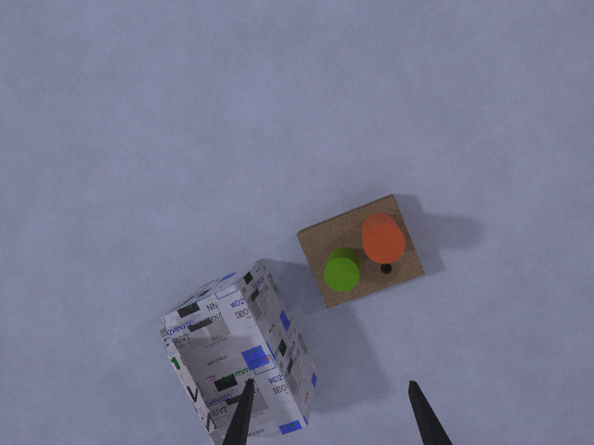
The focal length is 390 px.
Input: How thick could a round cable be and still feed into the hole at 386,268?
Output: 1 centimetre
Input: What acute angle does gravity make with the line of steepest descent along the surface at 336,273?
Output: 90 deg
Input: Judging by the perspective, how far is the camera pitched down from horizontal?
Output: 78 deg
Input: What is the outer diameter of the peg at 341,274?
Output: 3 centimetres
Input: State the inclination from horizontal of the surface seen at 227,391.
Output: 0 deg
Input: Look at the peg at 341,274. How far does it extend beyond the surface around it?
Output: 4 centimetres
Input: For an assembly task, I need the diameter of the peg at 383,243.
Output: 3 centimetres
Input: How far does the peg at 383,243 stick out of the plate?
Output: 6 centimetres
